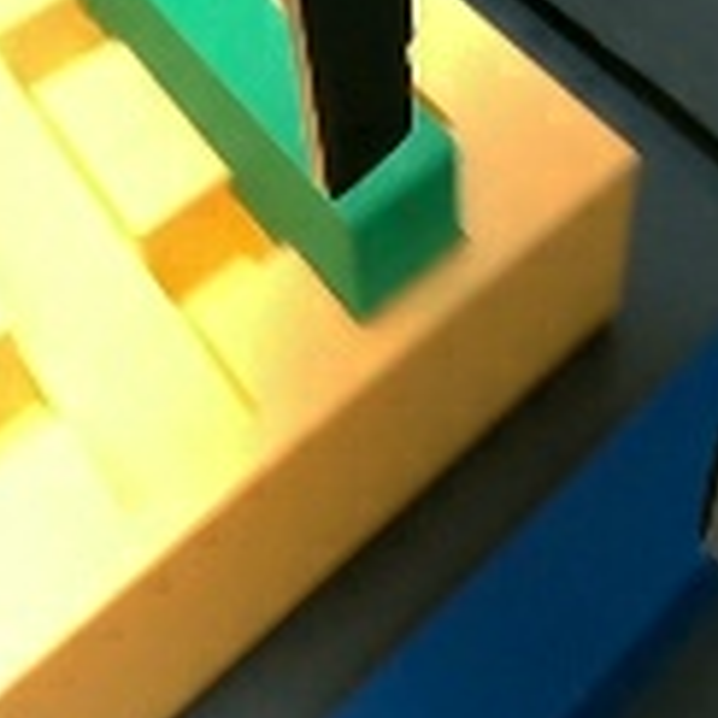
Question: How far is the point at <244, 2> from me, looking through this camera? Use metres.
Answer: 0.295 meters

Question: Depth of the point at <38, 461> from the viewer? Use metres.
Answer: 0.245 meters

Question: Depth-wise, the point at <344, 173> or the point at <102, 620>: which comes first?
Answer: the point at <344, 173>

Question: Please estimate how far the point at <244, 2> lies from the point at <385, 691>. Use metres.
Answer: 0.164 meters

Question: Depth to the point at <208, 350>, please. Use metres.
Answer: 0.266 meters

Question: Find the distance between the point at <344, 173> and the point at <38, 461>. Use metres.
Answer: 0.117 meters

